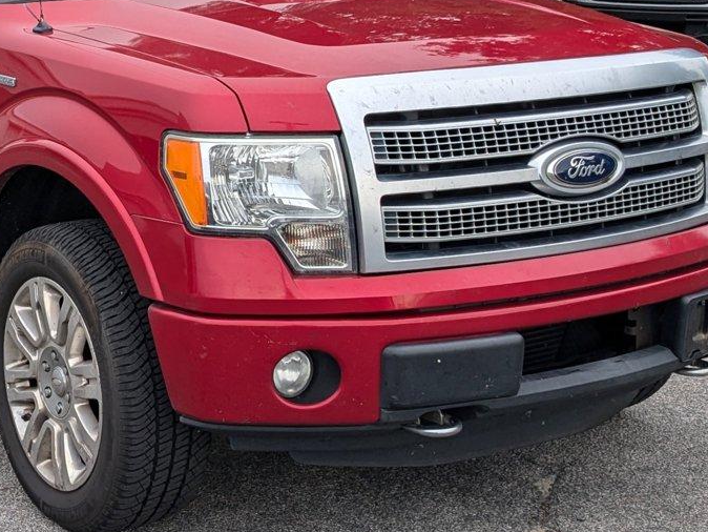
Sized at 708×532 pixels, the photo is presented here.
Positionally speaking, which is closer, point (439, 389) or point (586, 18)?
point (439, 389)

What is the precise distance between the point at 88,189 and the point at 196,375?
56 centimetres

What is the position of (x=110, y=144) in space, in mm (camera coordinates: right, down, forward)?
(-601, -299, 3768)

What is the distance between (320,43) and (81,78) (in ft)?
2.05

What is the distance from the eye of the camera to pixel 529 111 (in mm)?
3802

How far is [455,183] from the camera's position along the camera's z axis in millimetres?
3675

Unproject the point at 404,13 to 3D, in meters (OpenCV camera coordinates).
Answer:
(0.14, -0.70, 4.25)

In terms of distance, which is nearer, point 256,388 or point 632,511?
point 256,388

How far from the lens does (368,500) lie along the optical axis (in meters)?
4.41

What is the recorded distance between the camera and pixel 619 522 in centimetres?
430

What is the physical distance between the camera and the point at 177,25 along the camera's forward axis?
4.07 m

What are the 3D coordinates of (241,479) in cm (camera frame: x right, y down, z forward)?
(-33, 62, 452)

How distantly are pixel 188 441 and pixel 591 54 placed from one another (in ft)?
4.67

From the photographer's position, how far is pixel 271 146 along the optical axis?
3.57m

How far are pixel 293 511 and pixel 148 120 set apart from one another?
1.25 metres

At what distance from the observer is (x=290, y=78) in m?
3.62

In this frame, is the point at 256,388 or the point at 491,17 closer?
the point at 256,388

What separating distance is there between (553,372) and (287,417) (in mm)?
684

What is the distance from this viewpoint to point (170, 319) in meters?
3.64

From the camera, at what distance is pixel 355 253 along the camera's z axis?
3595 millimetres

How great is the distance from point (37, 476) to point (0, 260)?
68 cm
